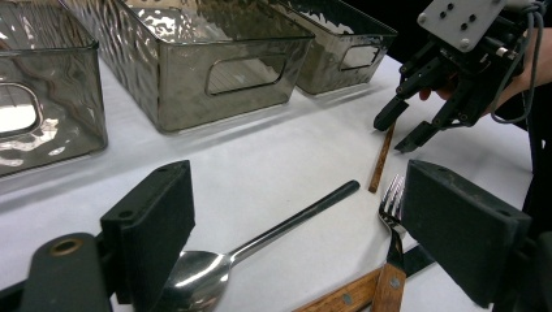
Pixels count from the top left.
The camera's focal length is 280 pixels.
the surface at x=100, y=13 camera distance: 239 mm
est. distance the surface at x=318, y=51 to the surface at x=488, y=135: 293 mm
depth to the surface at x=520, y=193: 313 mm
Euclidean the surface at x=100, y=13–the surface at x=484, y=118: 537 mm
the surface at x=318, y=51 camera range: 307 mm
